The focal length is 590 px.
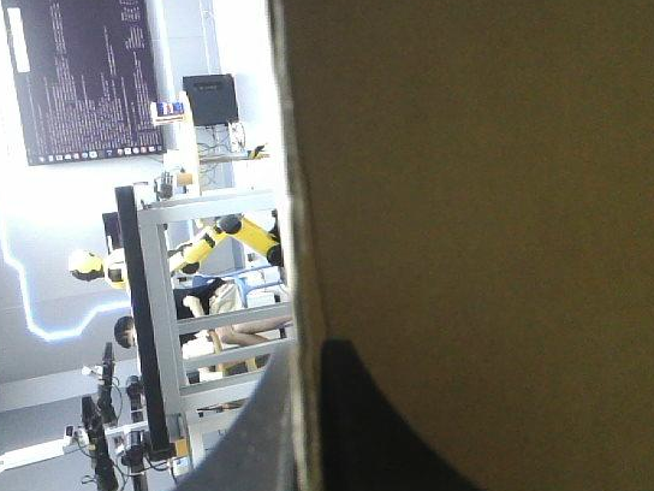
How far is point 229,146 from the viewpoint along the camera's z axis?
15.469ft

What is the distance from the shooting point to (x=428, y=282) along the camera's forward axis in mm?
159

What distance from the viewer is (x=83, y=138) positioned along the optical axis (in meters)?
4.589

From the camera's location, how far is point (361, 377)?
0.100 m

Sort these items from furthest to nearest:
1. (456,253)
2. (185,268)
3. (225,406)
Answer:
1. (185,268)
2. (225,406)
3. (456,253)

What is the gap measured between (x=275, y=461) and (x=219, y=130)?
4762 mm

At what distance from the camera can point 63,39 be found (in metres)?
4.419

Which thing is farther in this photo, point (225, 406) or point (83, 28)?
point (83, 28)

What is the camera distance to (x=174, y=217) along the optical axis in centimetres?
177.7

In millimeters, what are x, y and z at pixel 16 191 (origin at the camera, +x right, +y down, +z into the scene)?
(-2381, -411, 4514)

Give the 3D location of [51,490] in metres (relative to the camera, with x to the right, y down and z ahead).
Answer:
(-1.694, 1.502, 3.680)

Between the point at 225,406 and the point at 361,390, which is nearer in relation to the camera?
the point at 361,390

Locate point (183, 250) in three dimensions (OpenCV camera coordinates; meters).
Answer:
(-0.894, 0.034, 3.677)

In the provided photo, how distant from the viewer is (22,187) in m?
4.521

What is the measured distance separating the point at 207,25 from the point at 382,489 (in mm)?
5073

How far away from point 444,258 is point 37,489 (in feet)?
13.952

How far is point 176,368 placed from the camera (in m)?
1.805

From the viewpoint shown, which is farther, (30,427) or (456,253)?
(30,427)

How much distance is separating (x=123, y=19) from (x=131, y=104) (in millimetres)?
632

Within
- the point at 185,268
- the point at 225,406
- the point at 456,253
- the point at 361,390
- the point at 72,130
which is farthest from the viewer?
the point at 72,130

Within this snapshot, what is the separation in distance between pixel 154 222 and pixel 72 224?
3342 mm

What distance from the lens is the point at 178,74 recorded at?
4722mm

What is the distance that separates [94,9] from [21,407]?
125.08 inches
